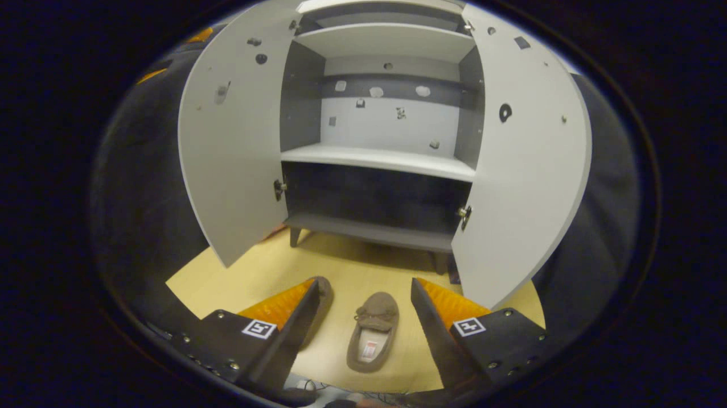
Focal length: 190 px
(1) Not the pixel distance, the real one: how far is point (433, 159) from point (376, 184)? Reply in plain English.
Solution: Looks like 230 millimeters.
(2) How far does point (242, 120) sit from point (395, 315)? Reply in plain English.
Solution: About 514 millimeters apart.
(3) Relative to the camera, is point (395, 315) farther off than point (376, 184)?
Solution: No.
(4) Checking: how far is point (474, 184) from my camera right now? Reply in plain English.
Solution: About 323 millimeters.
